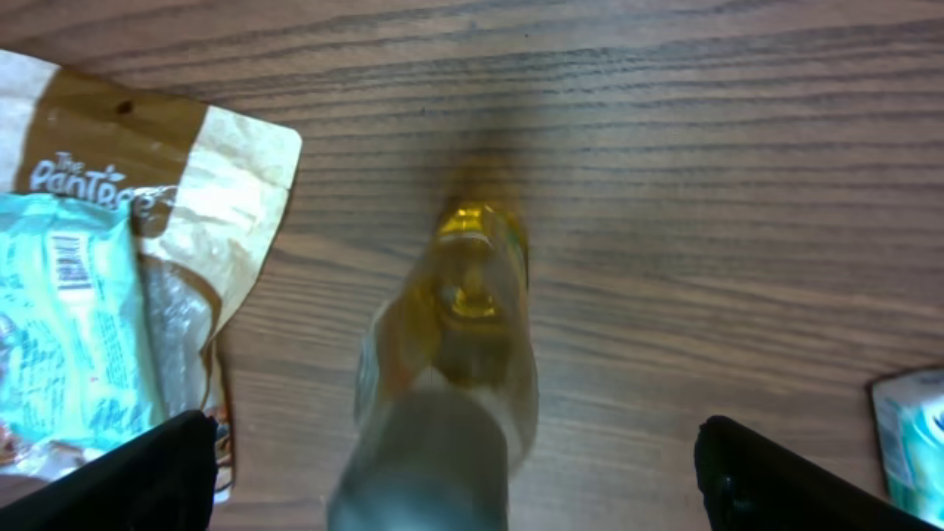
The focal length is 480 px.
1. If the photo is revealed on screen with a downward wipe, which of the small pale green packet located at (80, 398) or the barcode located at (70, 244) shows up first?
the barcode
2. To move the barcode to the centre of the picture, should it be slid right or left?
right
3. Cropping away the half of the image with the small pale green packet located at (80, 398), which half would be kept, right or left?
right
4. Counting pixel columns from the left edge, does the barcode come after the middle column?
no
